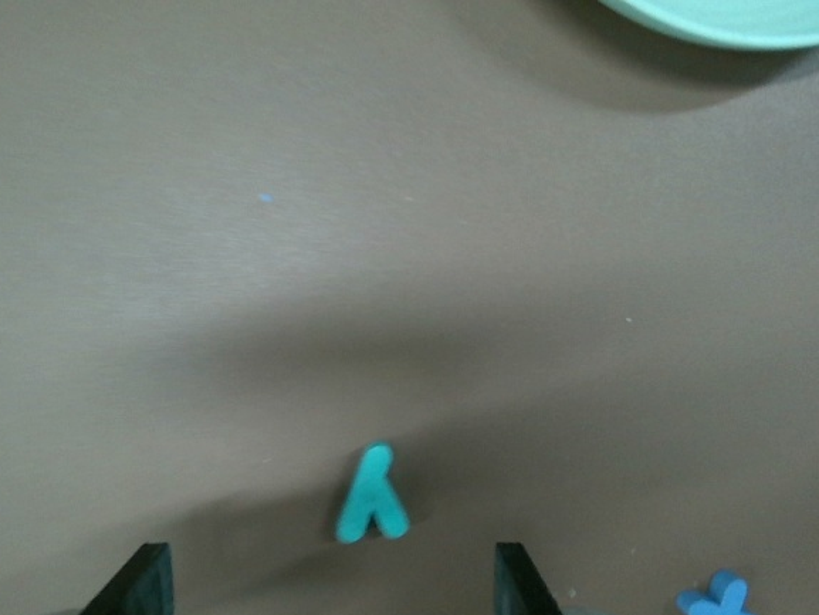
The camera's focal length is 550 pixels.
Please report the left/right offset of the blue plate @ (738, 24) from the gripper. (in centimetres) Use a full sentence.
The left-right offset of the blue plate with respect to the end effector is 13.4 cm right.

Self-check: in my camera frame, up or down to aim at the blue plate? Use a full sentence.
Judging by the wrist camera, the tool tip reaches alignment with the blue plate by moving up.

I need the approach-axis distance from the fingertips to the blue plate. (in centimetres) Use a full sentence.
Along the gripper's pointing direction, the blue plate lies ahead of the fingertips by 3.4 cm.

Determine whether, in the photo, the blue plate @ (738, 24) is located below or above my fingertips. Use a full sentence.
In the photo, the blue plate @ (738, 24) is above the fingertips.

